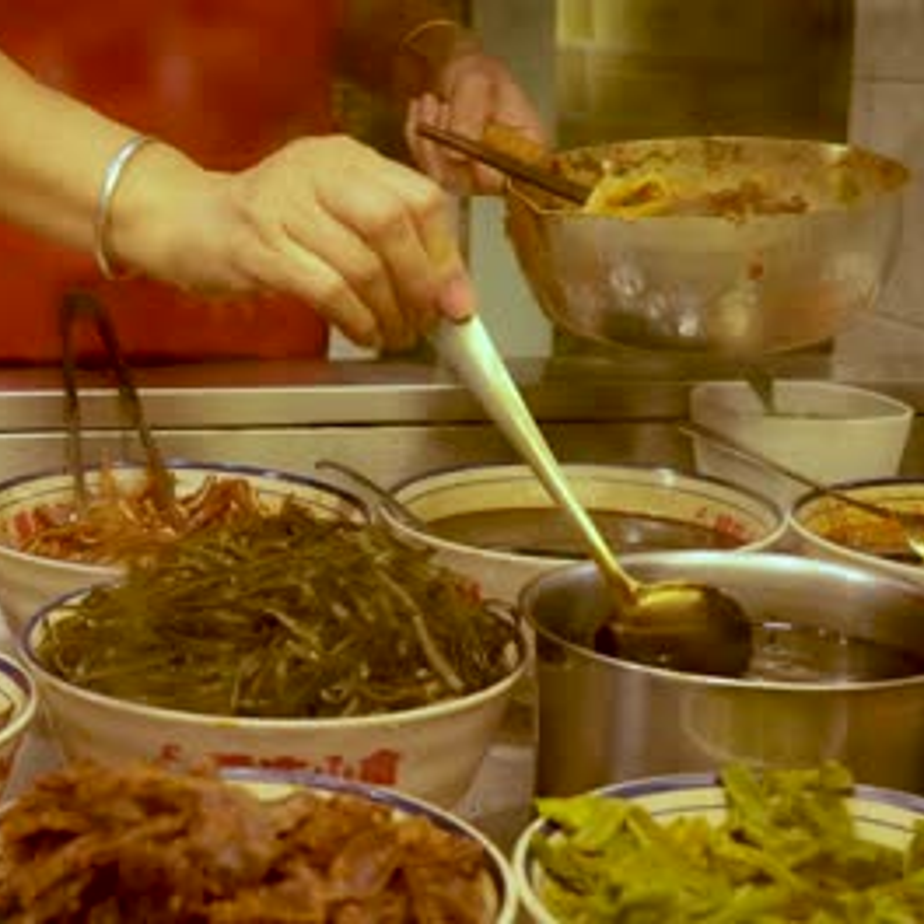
viewer distance to the stainless steel pot at (761, 712): 1.30 m
estimated depth of the white ceramic bowl at (281, 740): 1.31 m
viewer distance to the metal bowl at (715, 250): 1.61 m
distance from the stainless steel pot at (761, 712) to the pickled green vegetable at (285, 624): 0.22 m
camera-nearest of the pickled green vegetable at (285, 624) and the spot at pixel (519, 530): the pickled green vegetable at (285, 624)
estimated depth of the spot at pixel (414, 320): 1.51 m
the spot at pixel (229, 85) range from camera: 2.04 m
depth of the spot at pixel (852, 253): 1.65 m
